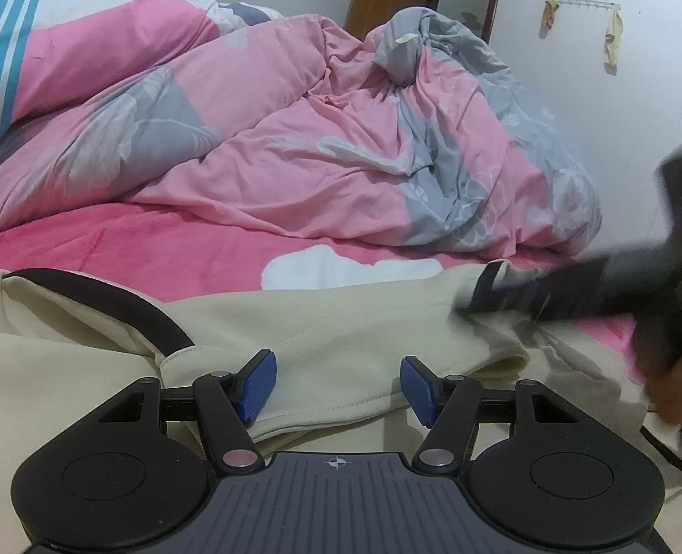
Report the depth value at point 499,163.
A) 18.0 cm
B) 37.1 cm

B

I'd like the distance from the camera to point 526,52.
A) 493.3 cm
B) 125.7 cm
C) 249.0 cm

B

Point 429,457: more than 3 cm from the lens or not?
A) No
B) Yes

B

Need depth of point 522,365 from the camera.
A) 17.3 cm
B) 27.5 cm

A

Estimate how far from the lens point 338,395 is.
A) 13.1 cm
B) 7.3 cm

A

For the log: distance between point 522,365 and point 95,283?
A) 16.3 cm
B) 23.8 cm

B

